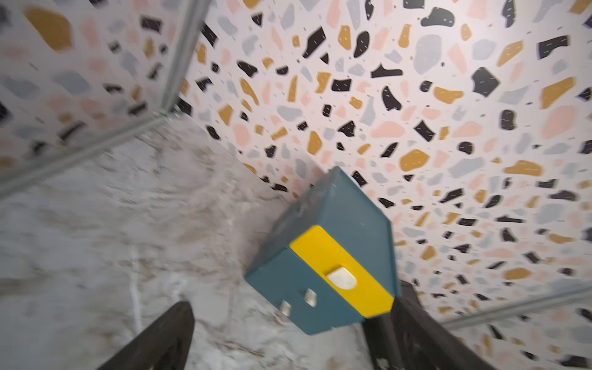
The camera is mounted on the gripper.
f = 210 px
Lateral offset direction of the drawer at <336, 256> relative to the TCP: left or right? right
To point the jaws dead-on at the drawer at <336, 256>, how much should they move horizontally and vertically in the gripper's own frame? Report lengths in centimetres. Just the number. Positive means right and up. (6.4, -12.8)
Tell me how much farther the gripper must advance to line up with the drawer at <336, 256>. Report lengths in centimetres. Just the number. 17.0
